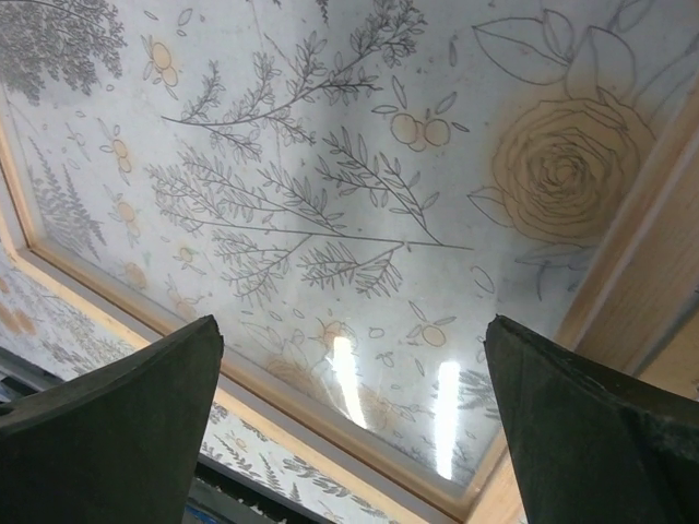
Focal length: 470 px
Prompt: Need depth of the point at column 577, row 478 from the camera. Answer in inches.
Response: The point at column 577, row 478 sits about 3.4in away.

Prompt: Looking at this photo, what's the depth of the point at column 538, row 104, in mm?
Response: It's 121mm away.

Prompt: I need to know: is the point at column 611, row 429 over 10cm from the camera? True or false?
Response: False

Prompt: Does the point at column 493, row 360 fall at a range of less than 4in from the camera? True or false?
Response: False

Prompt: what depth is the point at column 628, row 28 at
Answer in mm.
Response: That's 104mm.

